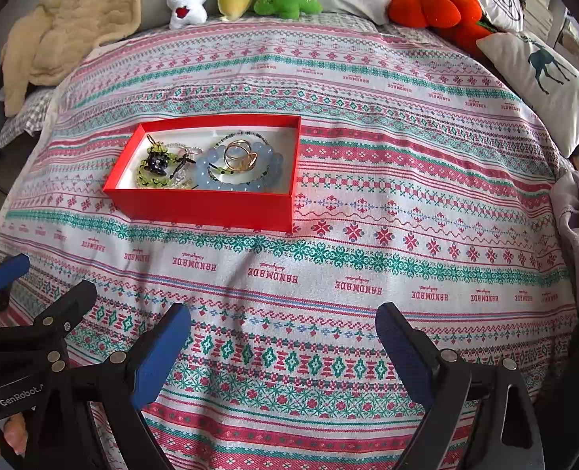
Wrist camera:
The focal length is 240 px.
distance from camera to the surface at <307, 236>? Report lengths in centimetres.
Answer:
21.0 centimetres
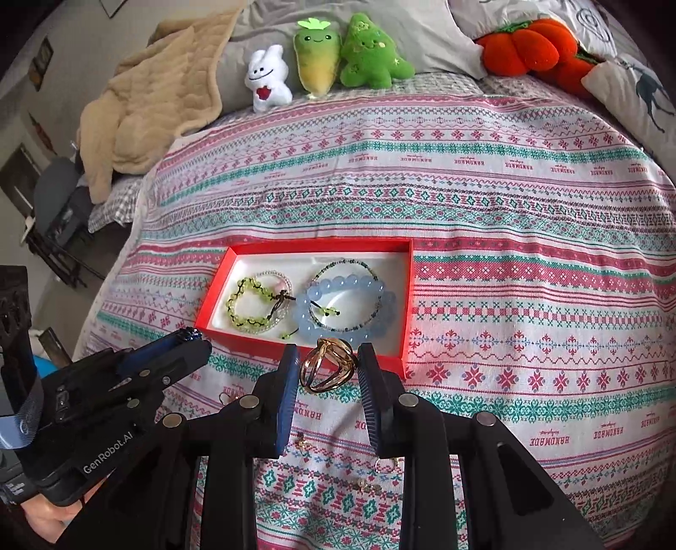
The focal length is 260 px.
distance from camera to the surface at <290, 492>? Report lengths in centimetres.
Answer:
16.0 centimetres
